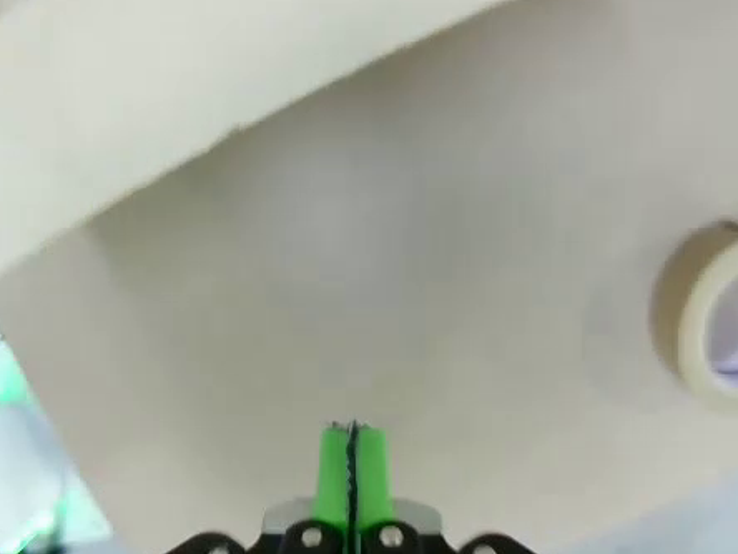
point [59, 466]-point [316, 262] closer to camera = point [316, 262]
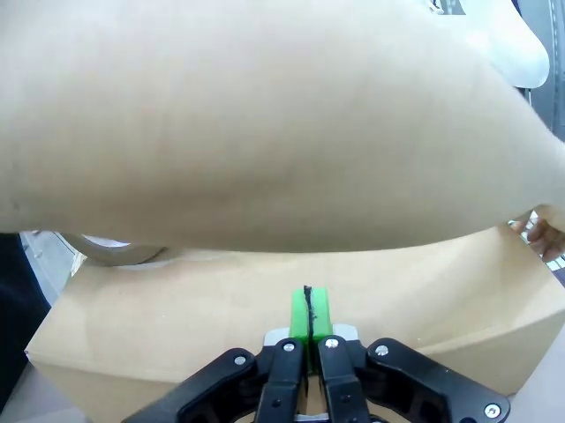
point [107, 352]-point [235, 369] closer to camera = point [235, 369]
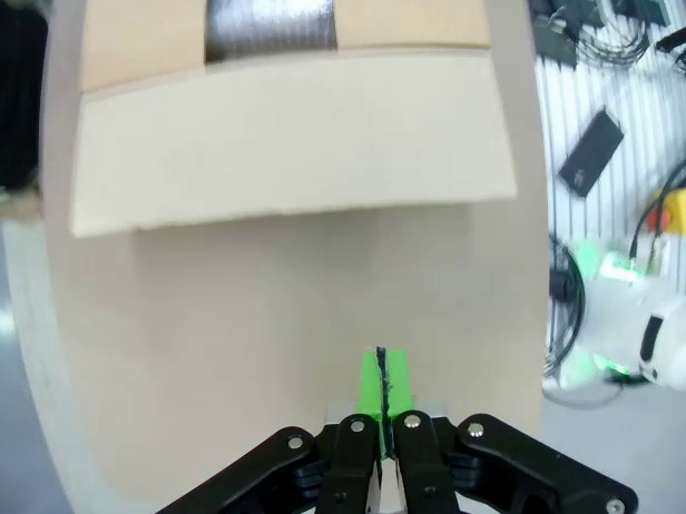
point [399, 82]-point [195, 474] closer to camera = point [399, 82]
